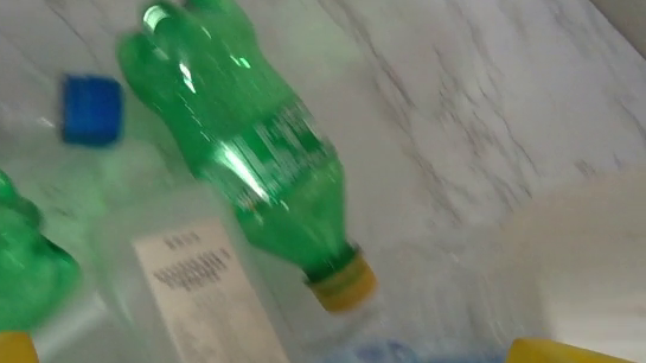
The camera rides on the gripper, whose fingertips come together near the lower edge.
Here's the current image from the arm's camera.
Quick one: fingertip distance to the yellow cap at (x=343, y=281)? Approx. 12.3 cm
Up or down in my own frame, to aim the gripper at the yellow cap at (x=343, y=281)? Down
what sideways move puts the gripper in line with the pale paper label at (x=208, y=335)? Left: 2.1 cm
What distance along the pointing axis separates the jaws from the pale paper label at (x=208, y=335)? Approx. 4.6 cm
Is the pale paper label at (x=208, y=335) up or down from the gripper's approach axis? Down
